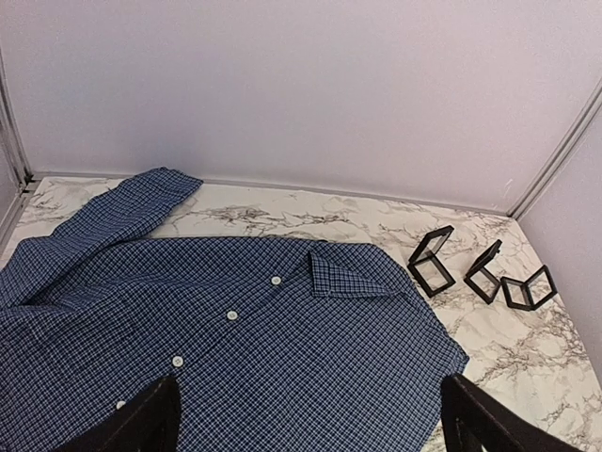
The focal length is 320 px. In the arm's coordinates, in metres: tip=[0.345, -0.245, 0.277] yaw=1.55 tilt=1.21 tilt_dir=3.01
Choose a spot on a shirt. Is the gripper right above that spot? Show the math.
Shirt: pixel (282, 349)
Spot straight below the gripper: (242, 450)
Offset right in the picture ≈ 0.039 m
Offset up in the picture ≈ 0.125 m
Picture right, in the arm's axes = (cos(yaw), sin(yaw)) = (cos(1.55), sin(1.55)) = (0.021, 1.000)
Picture up, in the arm's axes = (-sin(yaw), cos(yaw)) = (-1.000, 0.021)
Move = offset right × picture right + offset up × picture up = 0.039 × (0.021, 1.000) + 0.125 × (-1.000, 0.021) = (-0.124, 0.042) m
New position = tip + move = (0.345, -0.245) + (-0.124, 0.042) = (0.221, -0.203) m
Length of the move = √((-0.124)² + 0.042²) = 0.131 m
Lined up (within 0.02 m)? 0.131 ≥ 0.02, so no
